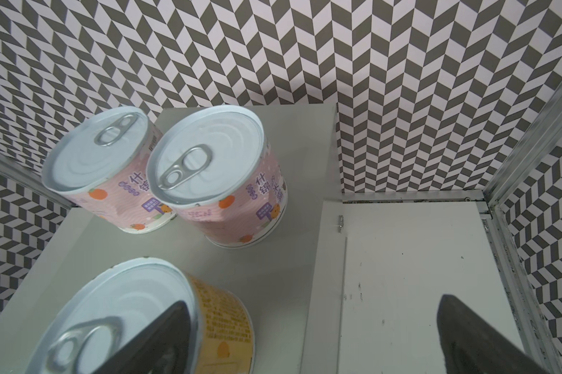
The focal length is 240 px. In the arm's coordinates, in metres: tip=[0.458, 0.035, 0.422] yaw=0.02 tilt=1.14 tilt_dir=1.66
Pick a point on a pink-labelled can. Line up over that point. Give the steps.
Pink-labelled can: pixel (215, 177)
Going straight down, the gripper lands at: (344, 366)
Offset right in the picture ~ -0.050 m
Offset up in the picture ~ 0.067 m
Picture right, in the arm's axes = (cos(yaw), sin(yaw)) = (cos(0.02), sin(0.02)) = (1.000, 0.020)
Picture up, in the arm's axes = (-sin(yaw), cos(yaw)) = (-0.020, 1.000)
Move = offset right * picture right + offset up * picture up = -0.050 * (1.000, 0.020) + 0.067 * (-0.020, 1.000) = (-0.051, 0.066) m
Goal = tip + move = (0.458, 0.035) + (-0.051, 0.066) = (0.407, 0.101) m
Distance to move = sqrt((-0.051)**2 + 0.066**2) = 0.083 m
Lined up before the move (within 0.02 m)? 0.083 >= 0.02, so no
